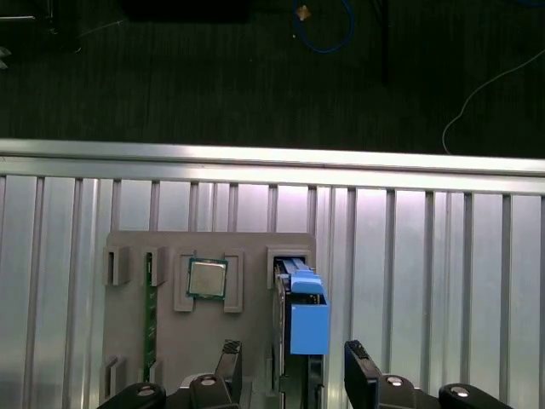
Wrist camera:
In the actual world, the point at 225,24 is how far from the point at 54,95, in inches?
Around 25.1 in, point to point.
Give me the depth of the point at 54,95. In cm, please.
It's 114.8 cm away.
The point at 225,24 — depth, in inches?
It's roughly 45.3 in from the lens.
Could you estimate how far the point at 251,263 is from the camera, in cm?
It's roughly 32.6 cm from the lens.
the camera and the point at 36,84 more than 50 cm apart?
yep
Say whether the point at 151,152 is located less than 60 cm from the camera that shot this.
yep
